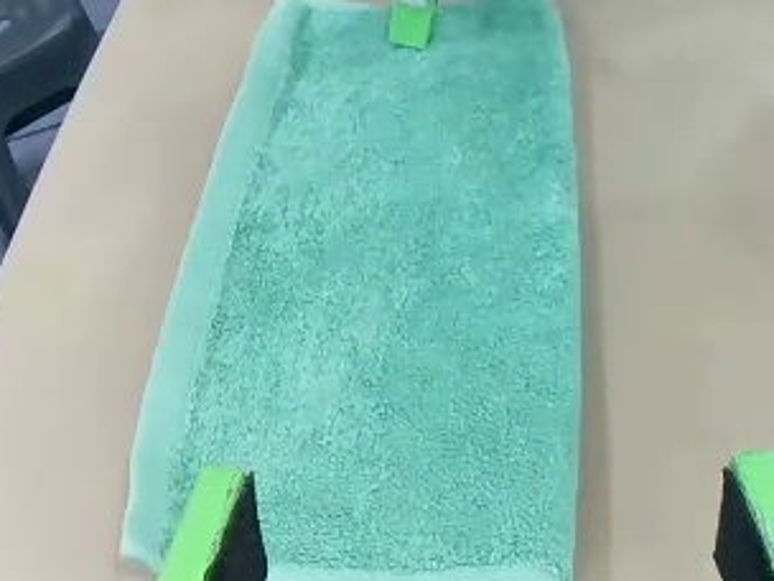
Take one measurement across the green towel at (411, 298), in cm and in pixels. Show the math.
Actual size ≈ 18.4 cm
Endpoints: (173, 289), (578, 305)
Apparent size = √((578 - 173)² + (305 - 289)²) = 405 px
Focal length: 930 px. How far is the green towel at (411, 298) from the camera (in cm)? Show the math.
Distance from the camera = focal length · actual size / apparent size = 930 · 18.4 / 405 = 42.3 cm
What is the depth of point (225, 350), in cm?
39.2
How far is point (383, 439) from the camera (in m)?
0.37
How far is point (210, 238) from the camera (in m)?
0.43
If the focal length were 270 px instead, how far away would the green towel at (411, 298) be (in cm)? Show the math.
Distance from the camera = focal length · actual size / apparent size = 270 · 18.4 / 405 = 12.3 cm
